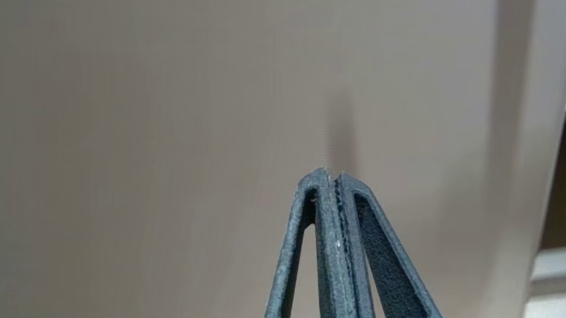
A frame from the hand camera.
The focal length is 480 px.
Relative to the camera, the spot at (179, 264) sits at a depth of 612 mm.
Depth-wise, of the spot at (70, 291) and the spot at (279, 87), the nearer is the spot at (279, 87).
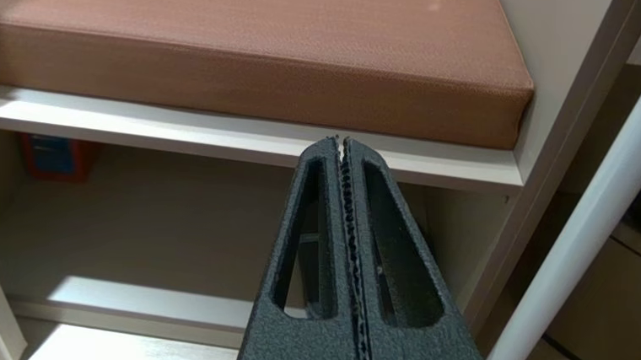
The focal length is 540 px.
Relative to the camera, the spot at (228, 221) sits at a depth of 983 mm.
Depth-wise, of the spot at (26, 227) and the spot at (33, 105), the nearer is the spot at (33, 105).
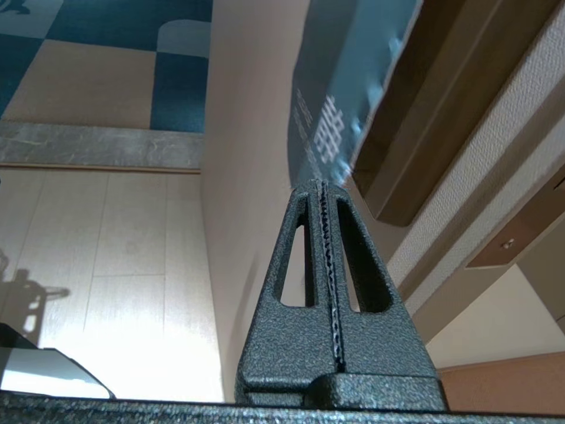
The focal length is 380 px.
Relative to the camera, the spot at (121, 204) sits at a depth of 1258 mm.
Depth-wise, of the spot at (178, 24) and the spot at (55, 308), the nearer is the spot at (55, 308).
